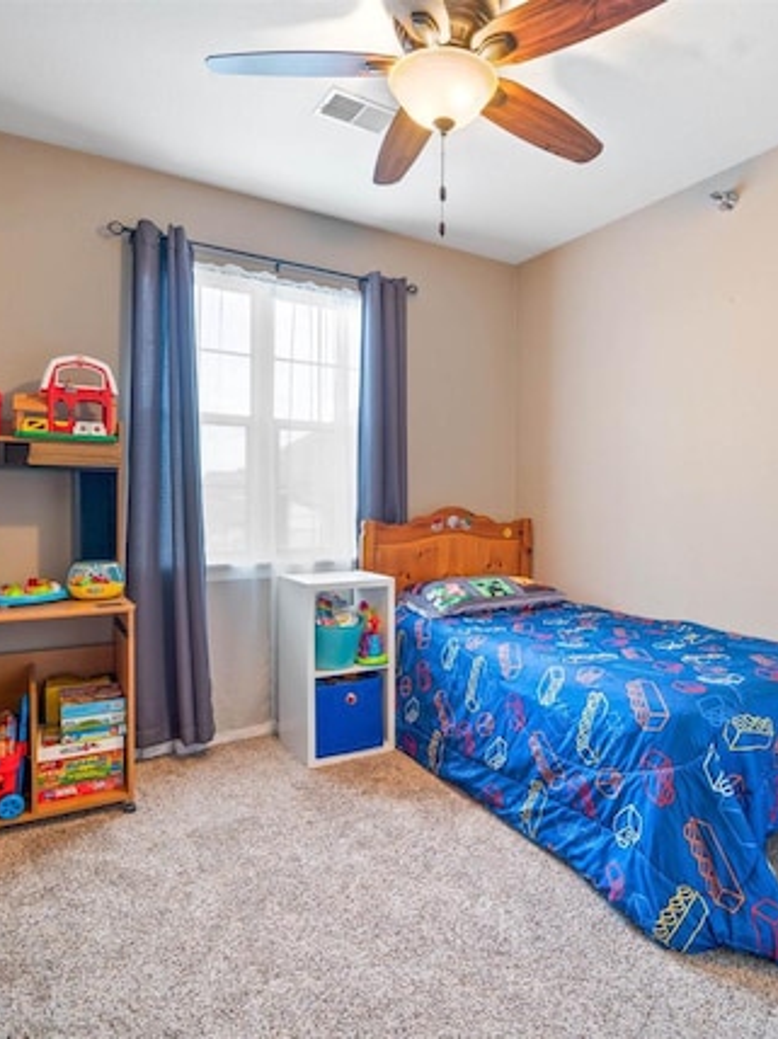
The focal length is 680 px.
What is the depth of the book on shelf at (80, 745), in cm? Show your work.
Edge pixels: (37, 749), (125, 745)
True span ≈ 31.4 cm
Span in the image = √((125 - 37)² + (749 - 745)²) = 88 px
Depth = focal length · true span / span in the image = 680 · 31.4 / 88 = 242.6 cm
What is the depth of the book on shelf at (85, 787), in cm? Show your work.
Edge pixels: (38, 796), (122, 780)
True span ≈ 30.8 cm
Span in the image = √((122 - 38)² + (796 - 780)²) = 86 px
Depth = focal length · true span / span in the image = 680 · 30.8 / 86 = 243.5 cm
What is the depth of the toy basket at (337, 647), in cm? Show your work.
Edge pixels: (337, 625), (337, 670)
True span ≈ 19.7 cm
Span in the image = 670 - 625 = 45 px
Depth = focal length · true span / span in the image = 680 · 19.7 / 45 = 297.7 cm
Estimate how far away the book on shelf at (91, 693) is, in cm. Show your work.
Edge pixels: (39, 709), (113, 677)
True span ≈ 30.3 cm
Span in the image = √((113 - 39)² + (709 - 677)²) = 81 px
Depth = focal length · true span / span in the image = 680 · 30.3 / 81 = 254.4 cm
